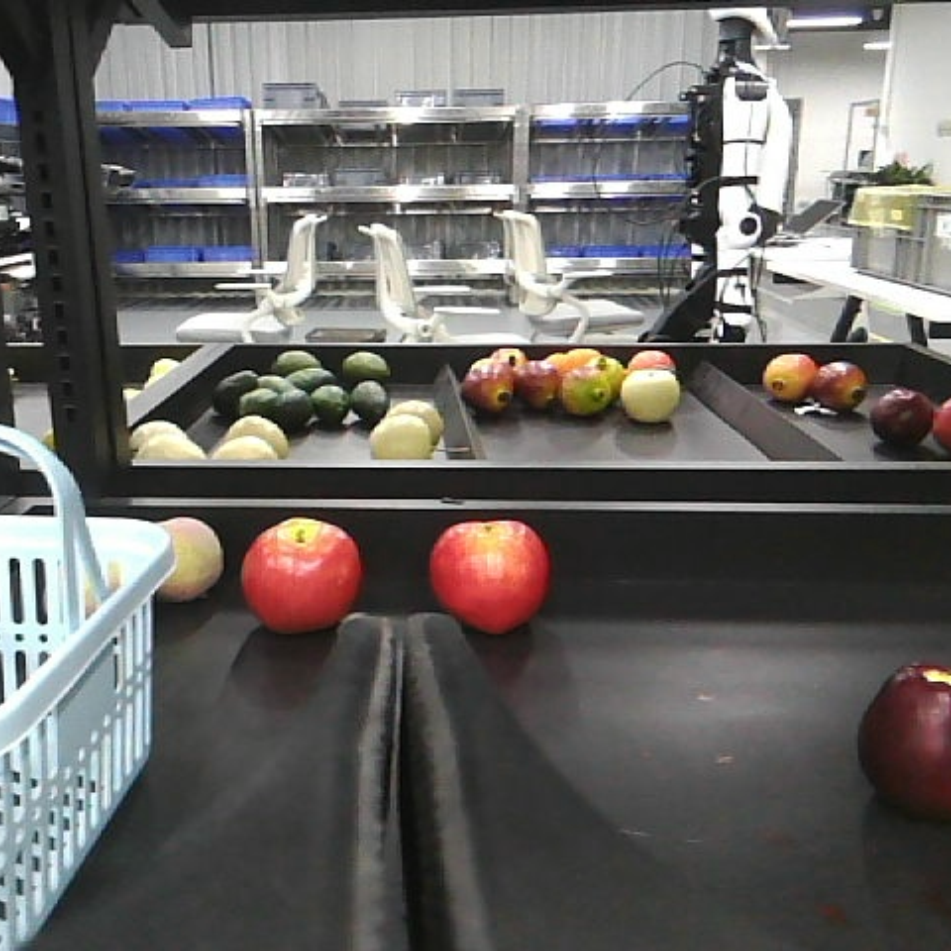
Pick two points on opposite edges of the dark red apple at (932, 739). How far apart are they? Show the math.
True span ≈ 8.5 cm
Edges: (932, 664), (932, 817)
Span in the image = 817 - 664 = 153 px
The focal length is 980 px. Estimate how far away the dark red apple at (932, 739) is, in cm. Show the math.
Depth = focal length · true span / span in the image = 980 · 8.5 / 153 = 54.4 cm
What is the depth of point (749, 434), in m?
1.36
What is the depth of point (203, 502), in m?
0.93
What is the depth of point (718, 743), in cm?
65.4
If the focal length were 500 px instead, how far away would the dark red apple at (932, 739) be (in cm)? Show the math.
Depth = focal length · true span / span in the image = 500 · 8.5 / 153 = 27.8 cm
